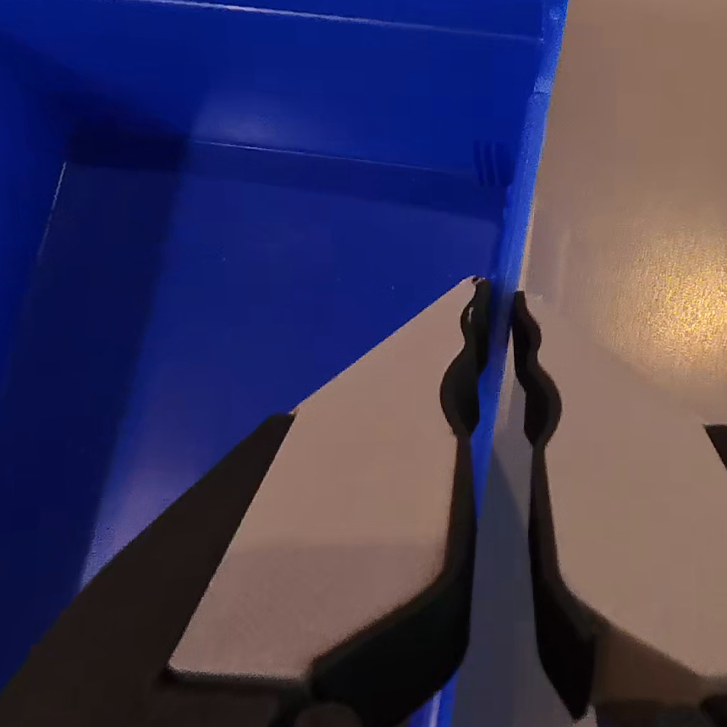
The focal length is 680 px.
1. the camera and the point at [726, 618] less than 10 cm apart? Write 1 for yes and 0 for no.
1
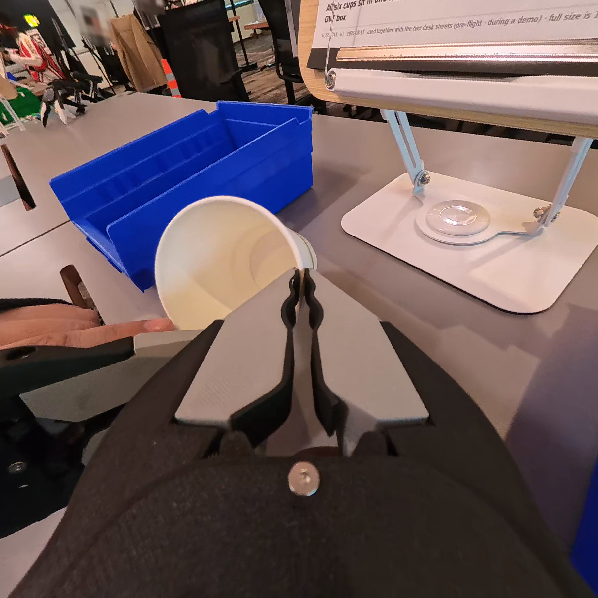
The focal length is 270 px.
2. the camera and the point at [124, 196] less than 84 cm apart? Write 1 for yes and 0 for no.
1
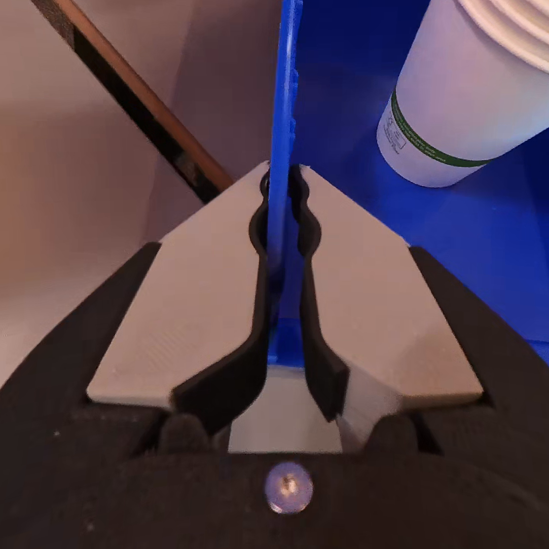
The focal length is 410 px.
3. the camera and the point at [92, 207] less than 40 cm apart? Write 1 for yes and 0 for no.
1
